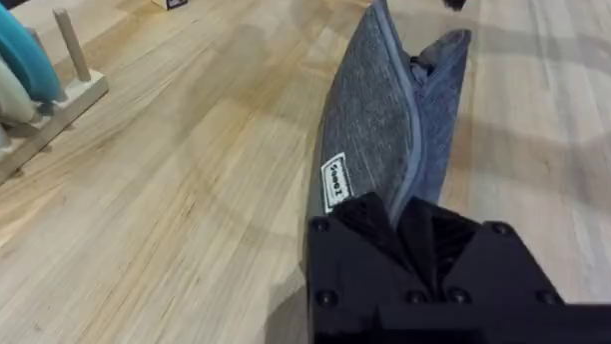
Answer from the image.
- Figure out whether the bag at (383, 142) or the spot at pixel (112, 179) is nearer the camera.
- The bag at (383, 142).
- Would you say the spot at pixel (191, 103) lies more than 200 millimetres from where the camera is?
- Yes.
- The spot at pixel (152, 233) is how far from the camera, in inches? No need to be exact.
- 9 inches.
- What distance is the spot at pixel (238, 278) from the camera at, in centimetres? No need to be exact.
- 22 centimetres.
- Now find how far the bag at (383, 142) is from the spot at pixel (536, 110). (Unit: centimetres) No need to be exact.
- 28 centimetres.
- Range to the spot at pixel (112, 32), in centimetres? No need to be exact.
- 35 centimetres.
